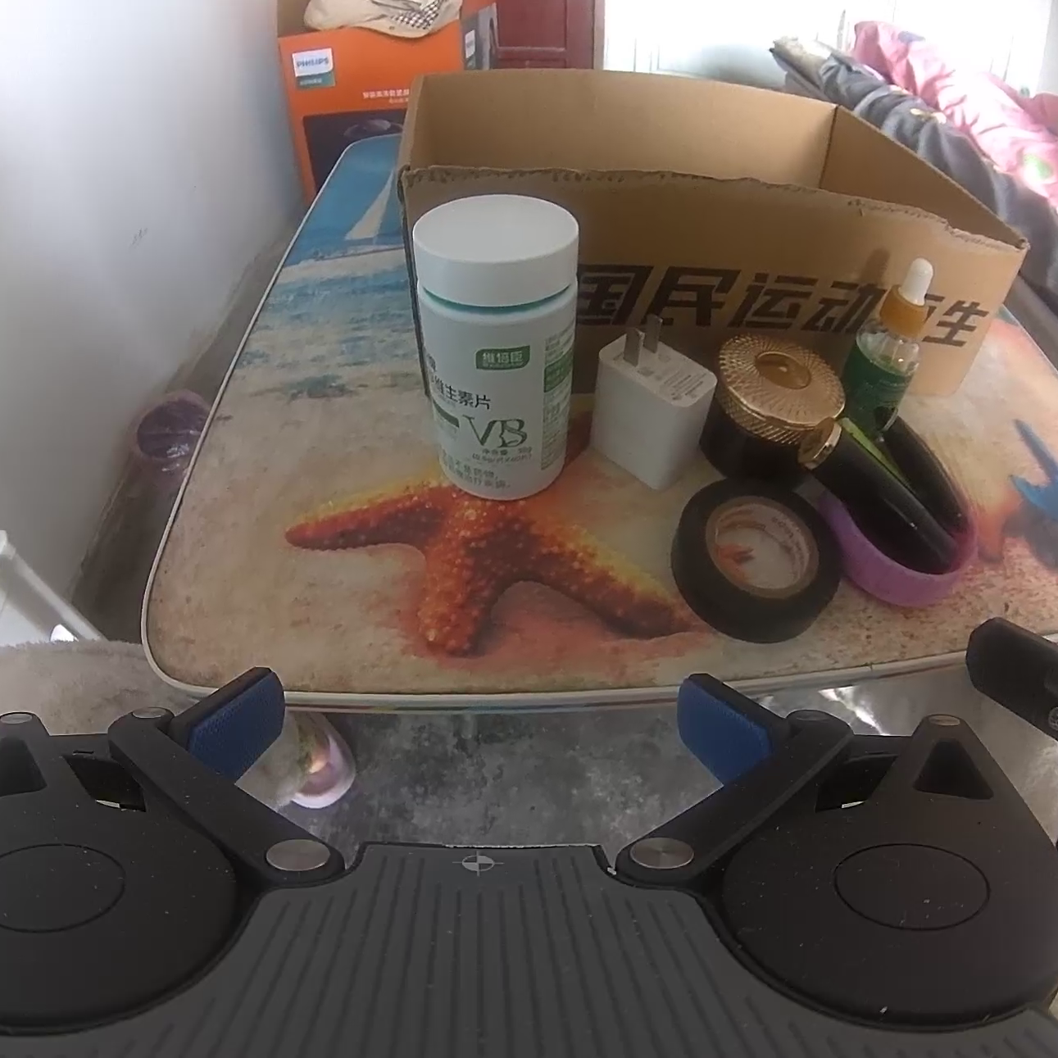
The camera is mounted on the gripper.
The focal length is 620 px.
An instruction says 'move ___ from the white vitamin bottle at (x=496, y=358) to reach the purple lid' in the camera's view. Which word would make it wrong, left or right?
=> Left
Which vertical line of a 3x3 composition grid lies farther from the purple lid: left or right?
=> Left
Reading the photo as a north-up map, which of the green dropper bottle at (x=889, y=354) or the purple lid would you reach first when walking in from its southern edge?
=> The purple lid
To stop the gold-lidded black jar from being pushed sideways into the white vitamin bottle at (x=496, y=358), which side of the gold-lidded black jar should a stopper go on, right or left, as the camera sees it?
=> Left
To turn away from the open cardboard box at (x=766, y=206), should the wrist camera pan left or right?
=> Left
